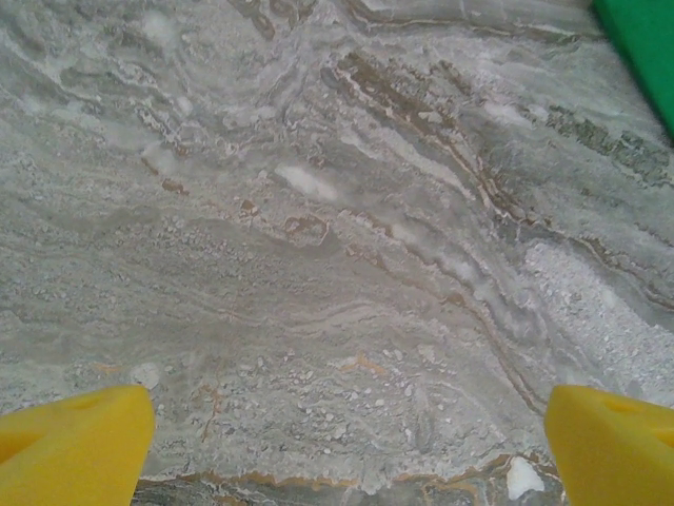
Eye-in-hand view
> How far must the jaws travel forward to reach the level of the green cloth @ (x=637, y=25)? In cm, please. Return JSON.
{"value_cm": 32.3}
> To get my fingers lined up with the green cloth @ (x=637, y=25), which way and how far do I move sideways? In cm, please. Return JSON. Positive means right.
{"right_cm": 24.1}
